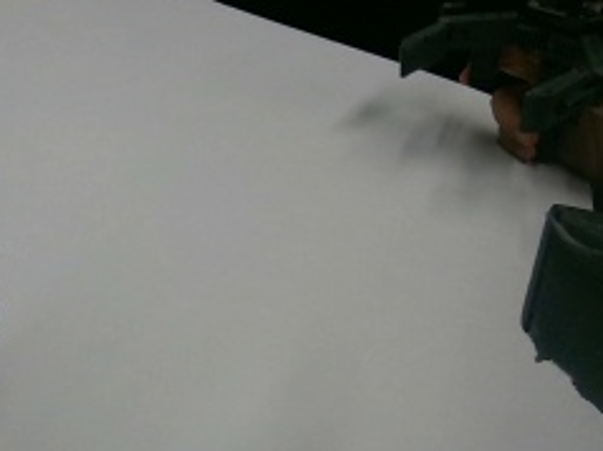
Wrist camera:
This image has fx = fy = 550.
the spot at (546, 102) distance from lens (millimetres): 314
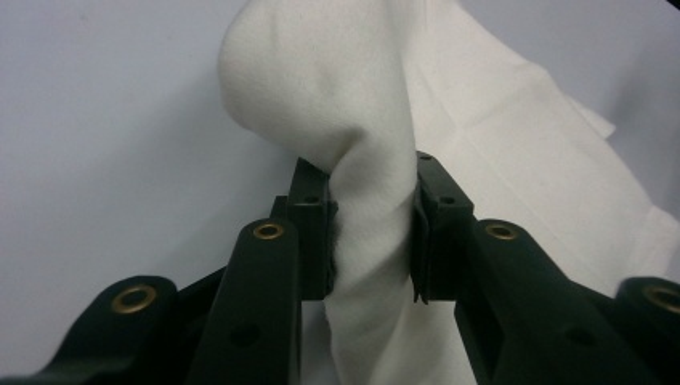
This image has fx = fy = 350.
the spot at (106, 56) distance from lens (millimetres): 132
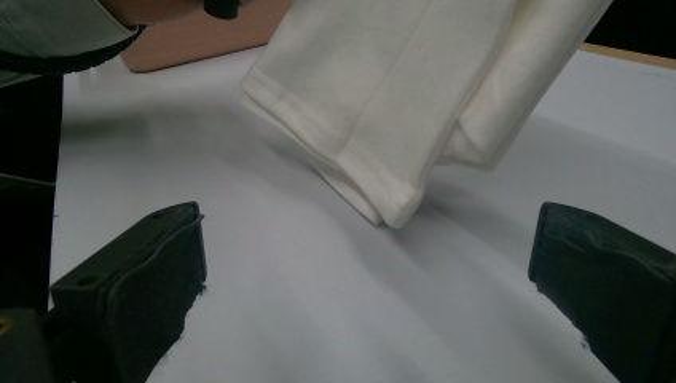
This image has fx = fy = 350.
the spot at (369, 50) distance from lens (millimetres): 180
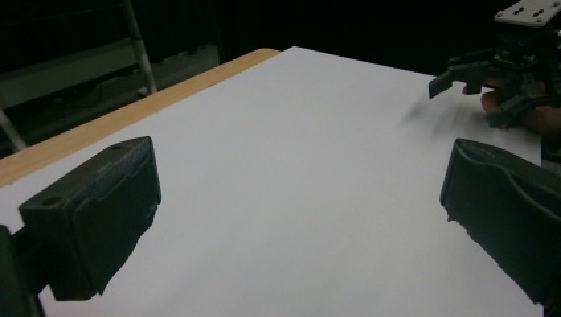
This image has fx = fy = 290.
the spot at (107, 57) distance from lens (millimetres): 1608
